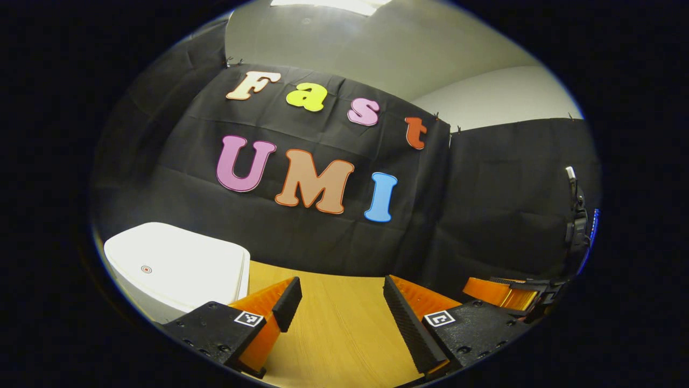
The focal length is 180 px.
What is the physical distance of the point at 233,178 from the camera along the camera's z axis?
0.707m

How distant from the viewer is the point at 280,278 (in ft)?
1.987

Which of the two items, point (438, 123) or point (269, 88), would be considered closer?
point (269, 88)

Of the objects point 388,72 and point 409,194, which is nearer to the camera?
point 409,194

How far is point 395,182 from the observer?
0.910 meters

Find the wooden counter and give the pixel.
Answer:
(334, 334)

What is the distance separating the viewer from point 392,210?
0.915 m

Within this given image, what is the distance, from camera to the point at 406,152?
958 millimetres

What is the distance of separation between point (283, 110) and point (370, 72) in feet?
5.177

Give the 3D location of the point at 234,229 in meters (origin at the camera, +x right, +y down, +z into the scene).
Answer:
(-0.540, 0.187, 0.699)

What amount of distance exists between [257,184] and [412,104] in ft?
3.856

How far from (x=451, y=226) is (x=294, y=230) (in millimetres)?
909

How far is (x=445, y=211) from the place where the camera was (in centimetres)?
93.7

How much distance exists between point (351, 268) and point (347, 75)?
2.369m

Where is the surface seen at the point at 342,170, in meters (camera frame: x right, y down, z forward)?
(-0.007, -0.147, 0.844)

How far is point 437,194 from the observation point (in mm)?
969

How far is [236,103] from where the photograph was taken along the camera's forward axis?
679 mm

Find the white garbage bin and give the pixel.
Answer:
[177,267]

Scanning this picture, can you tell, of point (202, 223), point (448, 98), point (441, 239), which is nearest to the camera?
point (202, 223)
